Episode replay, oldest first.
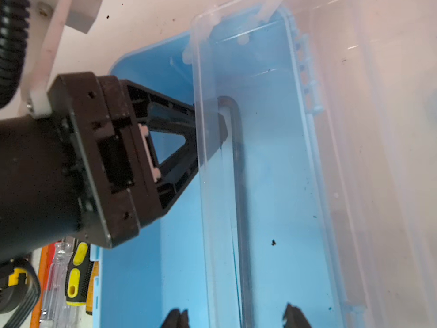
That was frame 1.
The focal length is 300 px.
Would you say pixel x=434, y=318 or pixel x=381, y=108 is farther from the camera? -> Pixel x=381, y=108
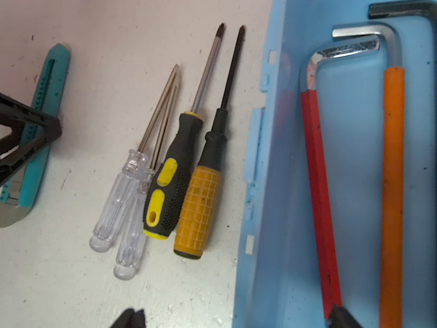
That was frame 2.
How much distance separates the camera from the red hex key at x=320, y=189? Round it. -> ~18 cm
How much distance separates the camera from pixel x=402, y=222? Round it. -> ~16 cm
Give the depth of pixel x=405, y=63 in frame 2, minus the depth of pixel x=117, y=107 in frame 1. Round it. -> 5 cm
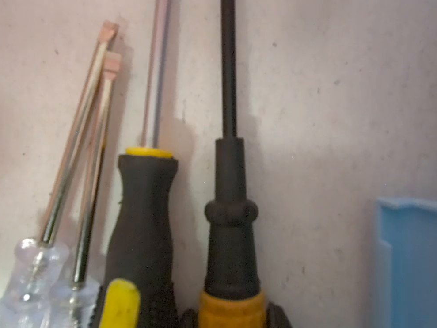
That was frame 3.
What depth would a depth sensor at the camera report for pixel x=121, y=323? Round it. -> ~8 cm
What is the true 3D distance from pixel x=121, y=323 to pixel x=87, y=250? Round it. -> ~3 cm
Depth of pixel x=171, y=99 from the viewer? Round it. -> ~10 cm
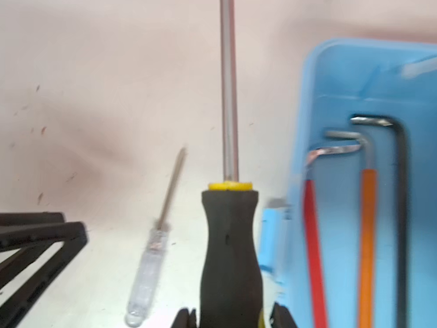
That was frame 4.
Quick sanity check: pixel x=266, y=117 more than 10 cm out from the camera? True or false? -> True
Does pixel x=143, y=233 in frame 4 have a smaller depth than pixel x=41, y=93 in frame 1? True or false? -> False
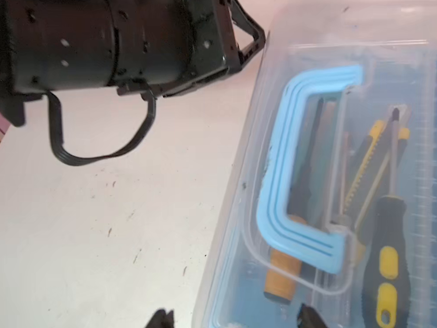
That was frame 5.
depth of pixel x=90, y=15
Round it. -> ~15 cm
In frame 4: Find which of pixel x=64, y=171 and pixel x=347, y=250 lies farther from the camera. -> Pixel x=64, y=171
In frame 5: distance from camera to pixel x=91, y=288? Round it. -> ~37 cm
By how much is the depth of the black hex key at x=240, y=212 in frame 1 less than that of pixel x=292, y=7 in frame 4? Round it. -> 4 cm
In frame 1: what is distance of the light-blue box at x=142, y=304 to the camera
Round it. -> ~23 cm
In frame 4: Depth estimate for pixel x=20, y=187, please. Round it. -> ~30 cm
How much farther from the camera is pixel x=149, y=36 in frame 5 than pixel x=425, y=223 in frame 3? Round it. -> 10 cm
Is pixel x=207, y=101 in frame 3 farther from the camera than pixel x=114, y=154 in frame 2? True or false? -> False
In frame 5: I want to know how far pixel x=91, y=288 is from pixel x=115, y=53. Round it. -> ~30 cm
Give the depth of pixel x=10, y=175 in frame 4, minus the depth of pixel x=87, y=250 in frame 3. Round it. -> 20 cm
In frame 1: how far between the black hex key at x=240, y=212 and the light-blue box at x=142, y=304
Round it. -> ~10 cm
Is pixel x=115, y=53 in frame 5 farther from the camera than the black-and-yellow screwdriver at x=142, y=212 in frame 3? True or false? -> True
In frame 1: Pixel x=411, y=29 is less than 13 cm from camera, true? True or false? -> False
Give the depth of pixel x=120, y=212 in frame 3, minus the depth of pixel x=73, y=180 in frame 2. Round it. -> -17 cm
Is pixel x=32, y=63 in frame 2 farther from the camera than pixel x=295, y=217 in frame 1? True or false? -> True
